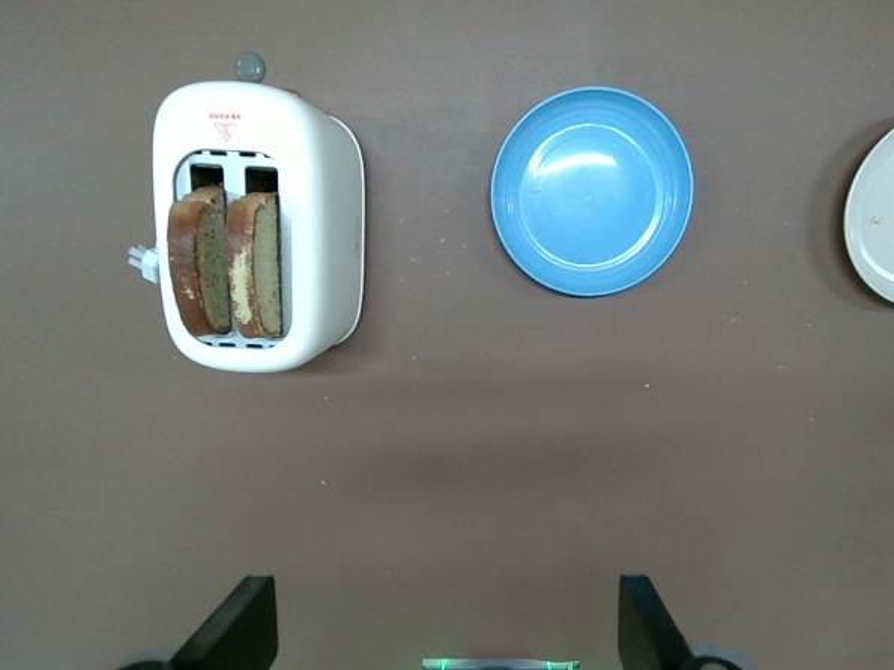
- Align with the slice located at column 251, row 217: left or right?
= left
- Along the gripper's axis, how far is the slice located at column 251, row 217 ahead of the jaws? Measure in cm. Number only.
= 24.8
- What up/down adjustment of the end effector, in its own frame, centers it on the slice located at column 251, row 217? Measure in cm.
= 14.4 up
